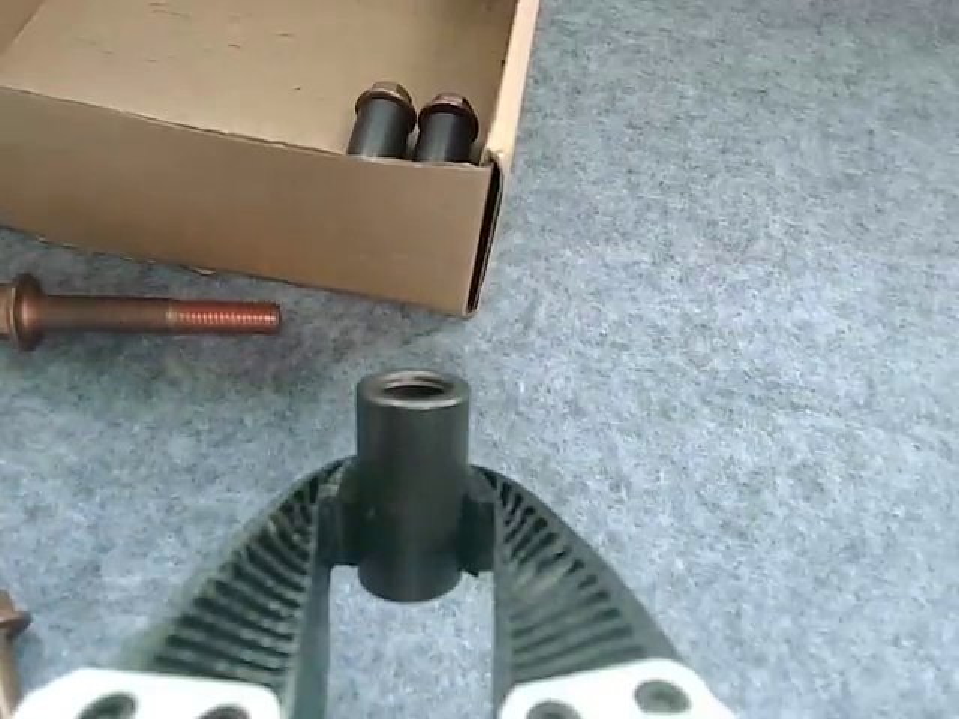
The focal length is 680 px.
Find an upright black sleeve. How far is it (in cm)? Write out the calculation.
Position in the image: (411, 450)
Edge pixels: (357, 486), (465, 486)
Apparent size = 465 − 357 = 108 px
Physical size ≈ 1.8 cm
Distance = focal length × physical size / apparent size = 680 × 1.8 / 108 = 11.3 cm
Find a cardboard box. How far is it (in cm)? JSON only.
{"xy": [255, 193], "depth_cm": 16.4}
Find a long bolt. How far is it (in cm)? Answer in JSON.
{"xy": [143, 315], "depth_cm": 18.4}
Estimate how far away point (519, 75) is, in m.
0.157
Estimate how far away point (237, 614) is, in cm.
8.5
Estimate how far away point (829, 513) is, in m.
0.184
